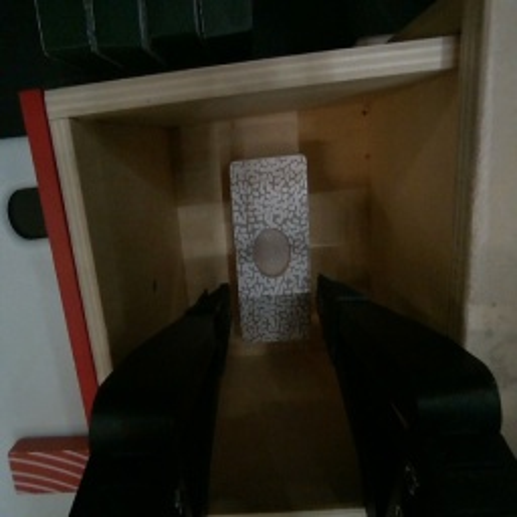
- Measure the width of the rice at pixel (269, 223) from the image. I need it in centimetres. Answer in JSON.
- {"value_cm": 3.4}
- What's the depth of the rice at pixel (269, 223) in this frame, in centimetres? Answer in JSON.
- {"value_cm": 15.1}
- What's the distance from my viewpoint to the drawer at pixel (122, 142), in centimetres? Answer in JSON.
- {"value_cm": 11.5}
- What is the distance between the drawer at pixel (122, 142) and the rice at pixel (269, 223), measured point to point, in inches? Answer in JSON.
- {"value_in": 2.7}
